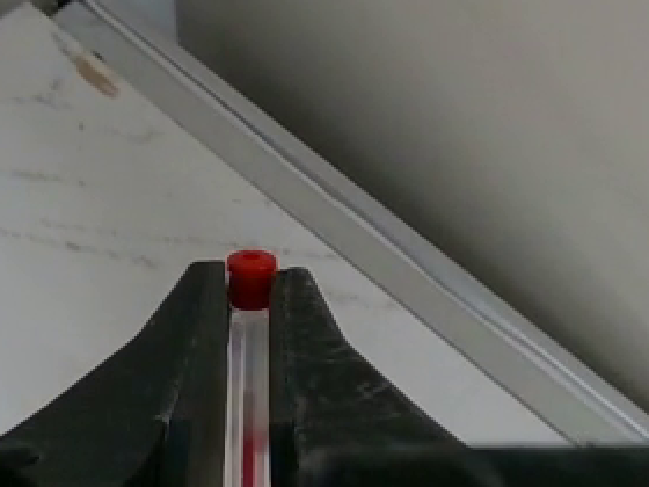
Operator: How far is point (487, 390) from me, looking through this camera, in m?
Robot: About 0.431 meters.
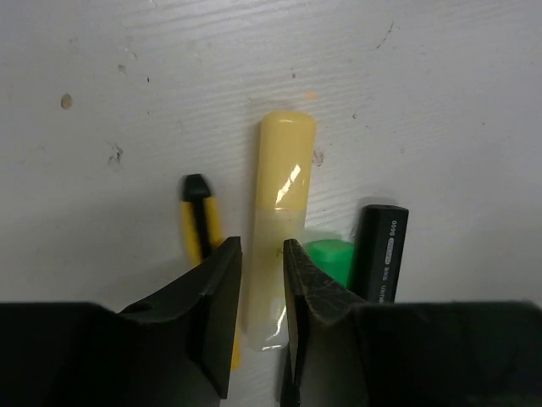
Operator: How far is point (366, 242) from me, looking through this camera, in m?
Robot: About 0.173 meters.
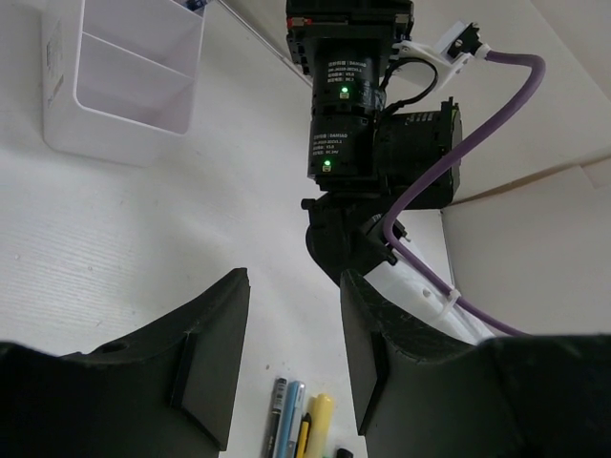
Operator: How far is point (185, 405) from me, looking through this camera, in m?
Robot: About 0.072 meters.
